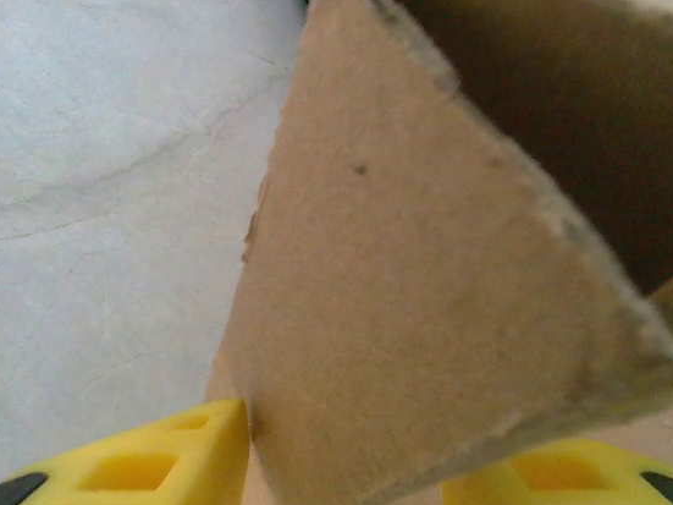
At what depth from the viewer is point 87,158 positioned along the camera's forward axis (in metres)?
0.187

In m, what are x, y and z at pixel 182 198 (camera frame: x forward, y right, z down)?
(0.191, -0.061, -0.021)

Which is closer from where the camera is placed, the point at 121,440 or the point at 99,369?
the point at 121,440

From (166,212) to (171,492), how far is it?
13.9cm

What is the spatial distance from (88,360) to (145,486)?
0.087 meters

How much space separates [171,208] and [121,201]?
0.018 m

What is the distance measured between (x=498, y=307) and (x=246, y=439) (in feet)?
0.222

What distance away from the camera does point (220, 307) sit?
171 mm

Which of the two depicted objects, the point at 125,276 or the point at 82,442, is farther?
the point at 125,276

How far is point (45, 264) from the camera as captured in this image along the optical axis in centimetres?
15.9

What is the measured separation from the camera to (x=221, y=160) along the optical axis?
208mm

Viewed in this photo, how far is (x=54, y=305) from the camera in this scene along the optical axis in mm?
153

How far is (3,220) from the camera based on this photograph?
0.533 ft

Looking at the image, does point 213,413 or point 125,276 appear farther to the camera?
point 125,276

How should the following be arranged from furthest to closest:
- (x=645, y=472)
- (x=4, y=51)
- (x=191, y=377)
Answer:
1. (x=4, y=51)
2. (x=191, y=377)
3. (x=645, y=472)

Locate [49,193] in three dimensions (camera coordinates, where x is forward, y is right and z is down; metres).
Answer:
(0.173, -0.104, -0.021)

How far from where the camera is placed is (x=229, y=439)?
79mm

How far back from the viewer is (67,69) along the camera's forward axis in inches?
8.23

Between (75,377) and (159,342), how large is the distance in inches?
1.01

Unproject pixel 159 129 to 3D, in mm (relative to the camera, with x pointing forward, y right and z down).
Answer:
(207, -77, -54)

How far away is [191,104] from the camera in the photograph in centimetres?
22.1

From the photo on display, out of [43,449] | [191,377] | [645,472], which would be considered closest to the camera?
[645,472]

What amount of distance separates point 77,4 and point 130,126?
0.285 ft
